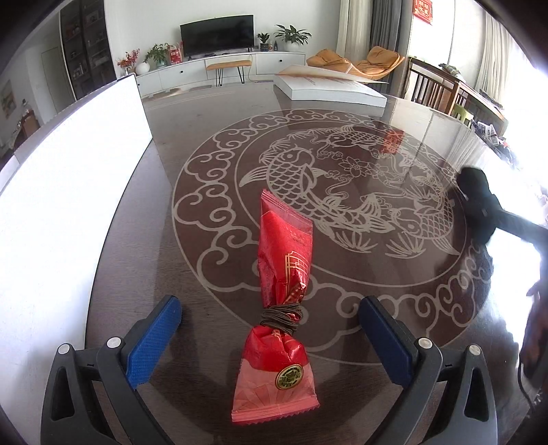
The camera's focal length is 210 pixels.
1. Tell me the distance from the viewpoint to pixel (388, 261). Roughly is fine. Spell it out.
One hundred thirty-one millimetres.
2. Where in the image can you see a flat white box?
(328, 91)
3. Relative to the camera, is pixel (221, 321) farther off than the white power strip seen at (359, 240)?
White power strip not visible.
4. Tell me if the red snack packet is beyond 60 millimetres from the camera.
Yes.
